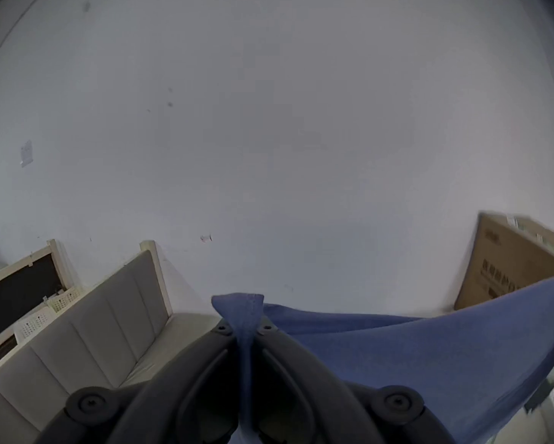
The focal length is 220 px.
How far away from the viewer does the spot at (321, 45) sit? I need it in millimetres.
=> 605 millimeters.
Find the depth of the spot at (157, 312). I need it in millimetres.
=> Depth: 791 millimeters.
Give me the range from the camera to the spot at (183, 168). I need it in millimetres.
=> About 754 millimeters from the camera.
